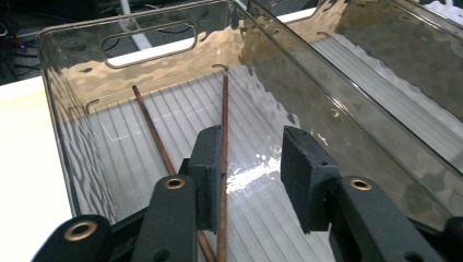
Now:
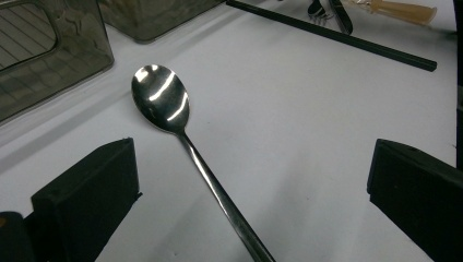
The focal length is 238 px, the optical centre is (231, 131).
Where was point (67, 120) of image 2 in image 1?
out of view
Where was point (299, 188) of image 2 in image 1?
out of view
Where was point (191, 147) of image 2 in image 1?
out of view
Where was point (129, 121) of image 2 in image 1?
out of view
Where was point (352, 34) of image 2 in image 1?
out of view
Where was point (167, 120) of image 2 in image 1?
out of view
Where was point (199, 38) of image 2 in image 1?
out of view
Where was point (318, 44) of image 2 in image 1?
out of view
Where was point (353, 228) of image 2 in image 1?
out of view
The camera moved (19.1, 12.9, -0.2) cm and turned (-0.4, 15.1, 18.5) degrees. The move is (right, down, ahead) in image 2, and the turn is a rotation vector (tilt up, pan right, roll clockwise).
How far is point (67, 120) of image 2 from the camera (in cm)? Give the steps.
Same point in image 1: out of view, so can't triangulate
Estimated depth ≈ 15.4 cm
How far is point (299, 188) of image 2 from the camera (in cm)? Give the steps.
Same point in image 1: out of view, so can't triangulate
Estimated depth ≈ 14.8 cm
